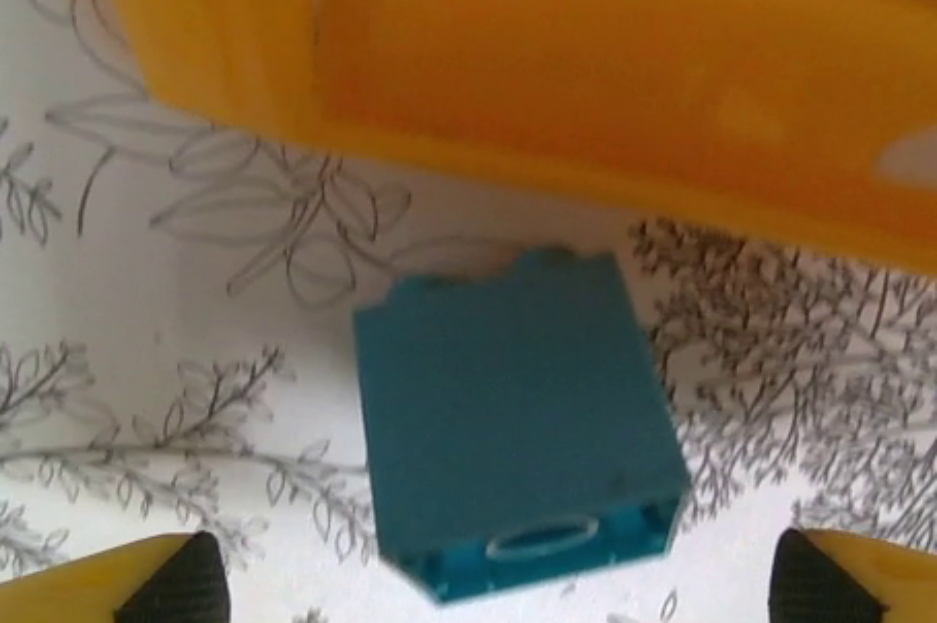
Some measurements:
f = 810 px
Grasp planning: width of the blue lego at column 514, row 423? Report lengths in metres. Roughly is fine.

Approximately 0.03 m.

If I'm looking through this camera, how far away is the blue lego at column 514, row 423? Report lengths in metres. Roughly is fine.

It's 0.08 m away.

